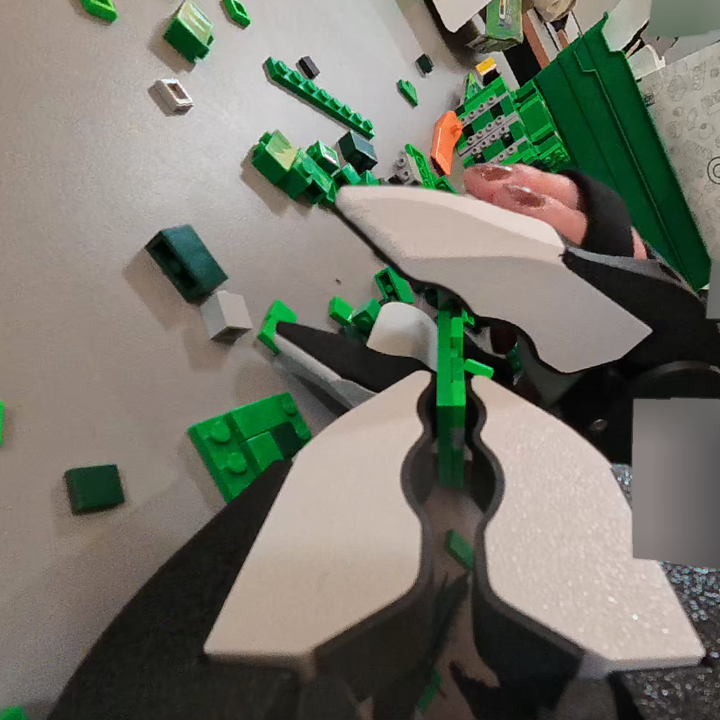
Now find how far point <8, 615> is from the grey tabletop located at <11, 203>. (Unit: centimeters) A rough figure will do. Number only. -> 8
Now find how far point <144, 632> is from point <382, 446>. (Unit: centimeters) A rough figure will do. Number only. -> 5
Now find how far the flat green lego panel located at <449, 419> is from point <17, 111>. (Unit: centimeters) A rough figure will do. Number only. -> 12
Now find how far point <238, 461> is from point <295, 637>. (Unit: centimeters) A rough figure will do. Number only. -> 6
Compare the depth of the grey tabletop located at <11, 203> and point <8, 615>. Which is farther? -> grey tabletop located at <11, 203>
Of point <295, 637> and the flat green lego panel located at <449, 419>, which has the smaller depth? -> point <295, 637>
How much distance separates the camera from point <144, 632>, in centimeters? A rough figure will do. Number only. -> 7
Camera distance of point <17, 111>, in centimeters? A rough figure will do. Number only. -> 13
